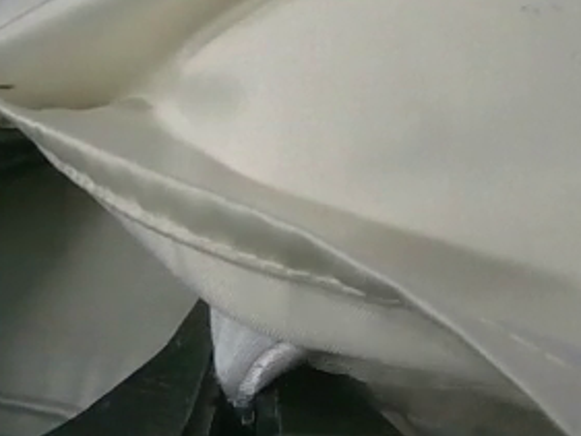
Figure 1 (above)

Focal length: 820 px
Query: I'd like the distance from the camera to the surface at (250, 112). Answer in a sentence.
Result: The distance from the camera to the surface at (250, 112) is 125 millimetres.
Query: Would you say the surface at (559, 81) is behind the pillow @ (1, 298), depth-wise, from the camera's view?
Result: No
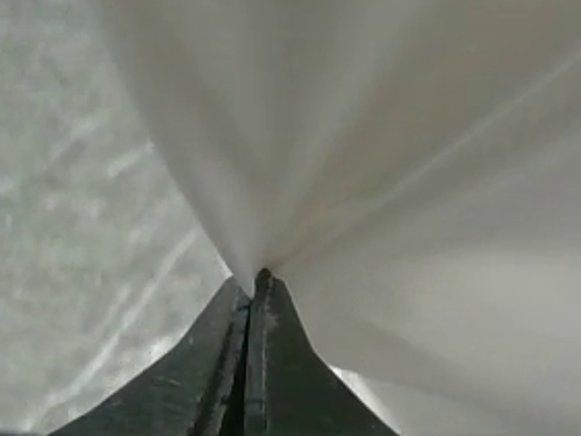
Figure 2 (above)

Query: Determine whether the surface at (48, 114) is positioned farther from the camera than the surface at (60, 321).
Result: Yes
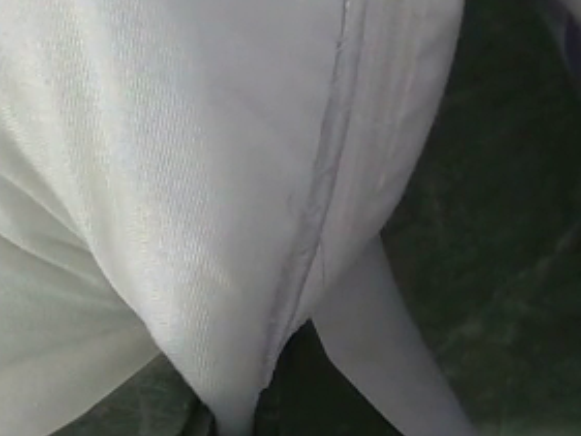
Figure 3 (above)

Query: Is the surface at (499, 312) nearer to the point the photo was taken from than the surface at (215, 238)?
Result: No
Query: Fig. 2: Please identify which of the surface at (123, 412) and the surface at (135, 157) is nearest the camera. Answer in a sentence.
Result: Weighing the surface at (123, 412) against the surface at (135, 157) for camera distance, the nearer is the surface at (123, 412).
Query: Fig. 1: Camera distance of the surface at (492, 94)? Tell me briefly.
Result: The surface at (492, 94) is at a depth of 116 millimetres.
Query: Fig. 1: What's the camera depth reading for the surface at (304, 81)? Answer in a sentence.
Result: From where the picture was taken, the surface at (304, 81) is about 124 millimetres away.
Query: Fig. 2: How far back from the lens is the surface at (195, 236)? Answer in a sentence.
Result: Relative to the camera, the surface at (195, 236) sits at a depth of 481 millimetres.
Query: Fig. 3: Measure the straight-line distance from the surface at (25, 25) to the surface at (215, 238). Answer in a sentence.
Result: The surface at (25, 25) and the surface at (215, 238) are 58 millimetres apart.
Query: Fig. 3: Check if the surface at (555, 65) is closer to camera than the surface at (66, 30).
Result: No
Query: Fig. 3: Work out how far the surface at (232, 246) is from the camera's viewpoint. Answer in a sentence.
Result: From where the picture was taken, the surface at (232, 246) is about 115 millimetres away.
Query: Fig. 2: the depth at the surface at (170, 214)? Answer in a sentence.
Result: Seen from the camera, the surface at (170, 214) lies at a depth of 493 millimetres.
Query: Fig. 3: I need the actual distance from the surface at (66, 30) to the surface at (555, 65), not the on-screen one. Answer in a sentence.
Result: The Euclidean distance from the surface at (66, 30) to the surface at (555, 65) measures 200 millimetres.
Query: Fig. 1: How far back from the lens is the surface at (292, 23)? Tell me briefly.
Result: The surface at (292, 23) sits 132 millimetres from the camera.
